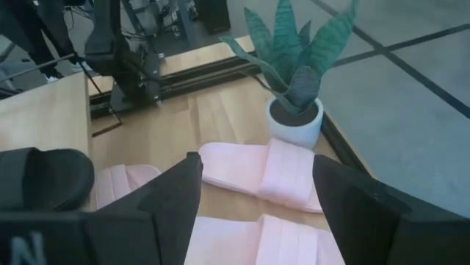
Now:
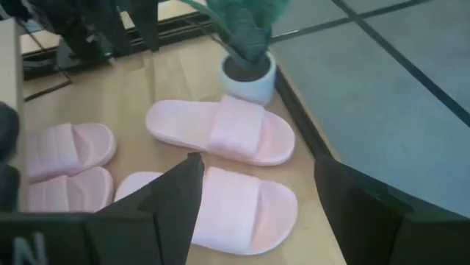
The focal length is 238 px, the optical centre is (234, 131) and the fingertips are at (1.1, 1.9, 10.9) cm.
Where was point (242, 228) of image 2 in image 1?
out of view
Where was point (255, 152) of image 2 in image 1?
[308, 199]
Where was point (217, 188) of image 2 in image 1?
[275, 239]
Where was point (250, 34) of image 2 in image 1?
[304, 85]
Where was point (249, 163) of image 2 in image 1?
[302, 210]
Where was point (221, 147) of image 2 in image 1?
[273, 193]
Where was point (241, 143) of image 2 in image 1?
[293, 188]
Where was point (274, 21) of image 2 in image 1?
[325, 71]
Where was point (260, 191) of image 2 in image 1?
[318, 241]
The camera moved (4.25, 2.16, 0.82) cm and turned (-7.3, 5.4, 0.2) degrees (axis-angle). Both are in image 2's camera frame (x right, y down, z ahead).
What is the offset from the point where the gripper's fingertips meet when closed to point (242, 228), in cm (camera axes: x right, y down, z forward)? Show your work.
In image 1: out of view, so can't triangulate
Depth ≈ 28.5 cm
Right of the camera = (x - centre x) × depth / focal length = (242 - 234) × 28.5 / 238 = 1.0 cm
Down from the camera = (y - centre y) × depth / focal length = (228 - 131) × 28.5 / 238 = 11.6 cm
From the fingertips = (right, down, depth) - fingertips = (1.0, 11.6, 28.5) - (1.1, 1.9, 10.9) = (-0.1, 9.7, 17.6) cm
Between the fingers? no
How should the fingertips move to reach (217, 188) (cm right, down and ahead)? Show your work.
In image 1: (275, 239)
Lens distortion: small
With the camera's turn undone = (275, 239) rotated by (7.3, -5.4, -0.2) degrees = (251, 203)
Parallax in x = 251 - 217 = 34 px
Pixels from centre = 251 - 234 = 17 px
Depth = (focal length × move right - pixels from centre × move ahead) / parallax = (238 × 4.25 - 17 × 0.82) / 34 = (1011.5 - 13.94) / 34 = 997.56 / 34 = 29.3 cm
Right of the camera = (x - centre x) × depth / focal length = (217 - 234) × 29.3 / 238 = -2.1 cm
Down from the camera = (y - centre y) × depth / focal length = (188 - 131) × 29.3 / 238 = 7.0 cm
From the fingertips = (right, down, depth) - fingertips = (-2.1, 7.0, 29.3) - (1.1, 1.9, 10.9) = (-3.2, 5.1, 18.4) cm
Between the fingers? no
